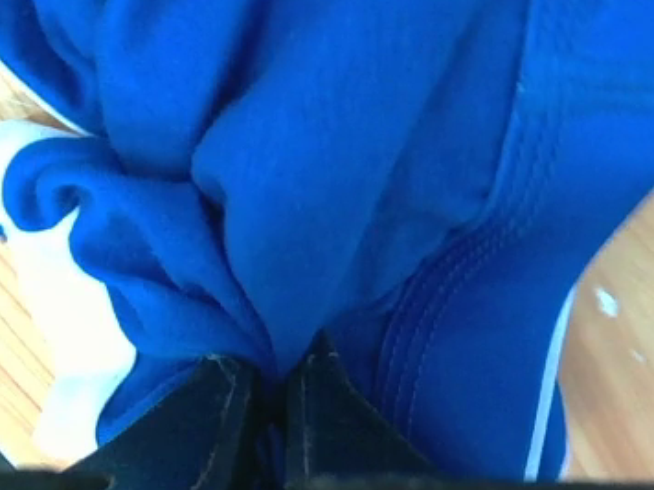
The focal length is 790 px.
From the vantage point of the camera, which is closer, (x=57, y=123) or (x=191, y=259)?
(x=191, y=259)

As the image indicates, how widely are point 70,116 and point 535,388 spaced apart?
3.87 inches

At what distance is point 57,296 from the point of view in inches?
6.20

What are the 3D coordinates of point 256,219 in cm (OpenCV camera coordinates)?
(-1.2, -0.4, 13.0)

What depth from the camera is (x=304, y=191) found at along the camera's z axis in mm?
131

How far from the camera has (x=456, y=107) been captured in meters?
0.14

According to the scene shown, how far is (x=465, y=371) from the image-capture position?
0.14m

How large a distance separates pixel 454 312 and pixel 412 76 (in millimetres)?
42

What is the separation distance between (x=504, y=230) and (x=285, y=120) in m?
0.05

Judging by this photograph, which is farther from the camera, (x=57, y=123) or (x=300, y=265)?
(x=57, y=123)

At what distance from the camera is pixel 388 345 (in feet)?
0.46

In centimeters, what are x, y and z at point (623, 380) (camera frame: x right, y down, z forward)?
(6.6, 3.0, 17.7)

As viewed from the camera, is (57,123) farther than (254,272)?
Yes

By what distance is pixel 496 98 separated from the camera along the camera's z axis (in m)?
0.14

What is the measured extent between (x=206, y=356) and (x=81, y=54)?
0.200ft

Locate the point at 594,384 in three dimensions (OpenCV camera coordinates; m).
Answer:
(0.059, 0.031, 0.177)

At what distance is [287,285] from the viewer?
0.429 feet

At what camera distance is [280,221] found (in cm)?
13.0

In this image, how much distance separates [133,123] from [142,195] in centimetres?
1.3

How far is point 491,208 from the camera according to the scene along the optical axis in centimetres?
14.5

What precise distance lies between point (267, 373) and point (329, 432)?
0.03 meters
